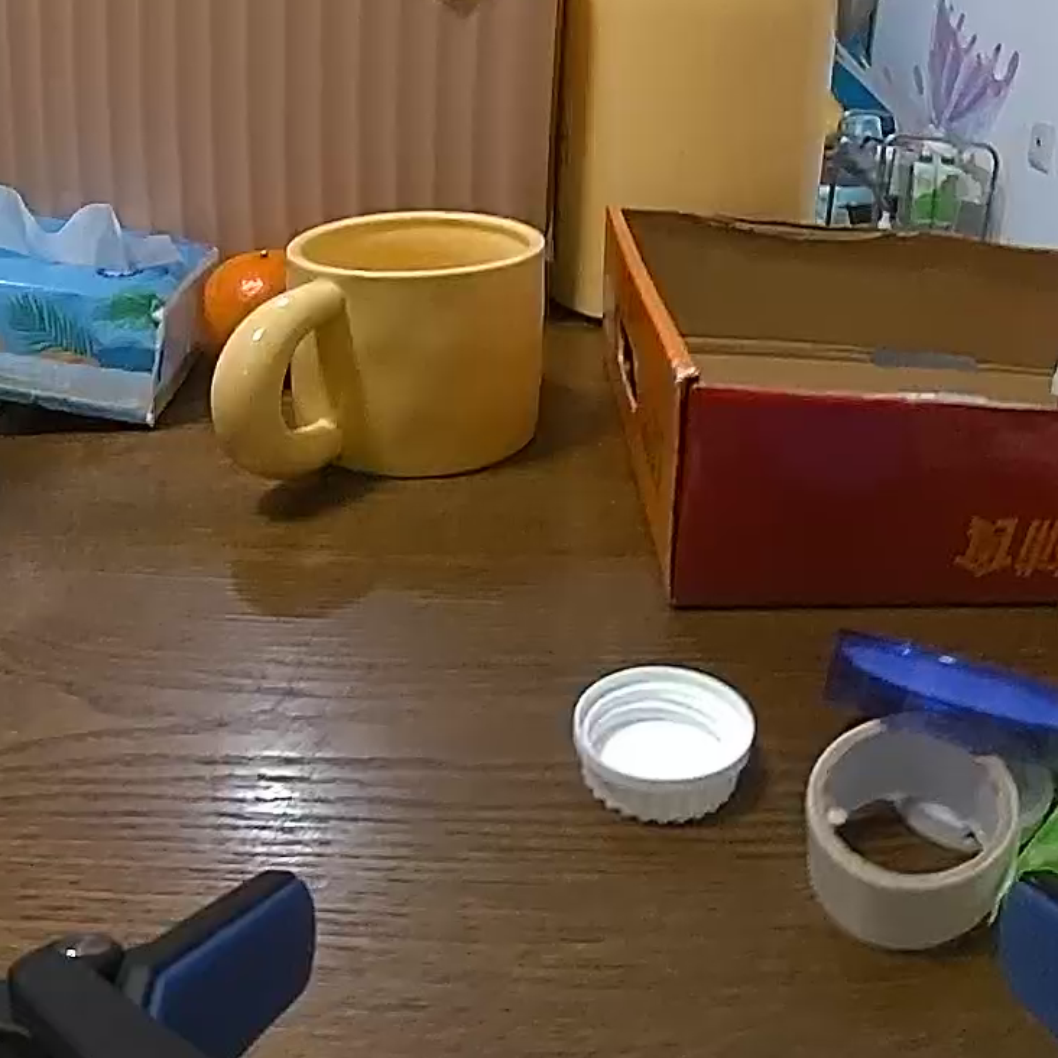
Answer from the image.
When the tissue pack and the white jar lid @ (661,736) are slid together sideways, which edge of the white jar lid makes contact, right or left? Return JSON. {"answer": "left"}
Seen from the camera, is the motion left or right when the hand shifts sideways from where the tissue pack is to where the white jar lid is? Return JSON. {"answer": "right"}
If this photo were flipped upside down, would the white jar lid appear above the tissue pack? Return JSON. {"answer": "yes"}
If a lamp at the camera lit two equally pale objects, which would get less light, the tissue pack or the white jar lid? Return JSON. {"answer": "the tissue pack"}
Measuring x from the photo's centre, increasing to the right, is the yellow thermos jug's horizontal error positive or negative? Return JSON. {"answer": "positive"}
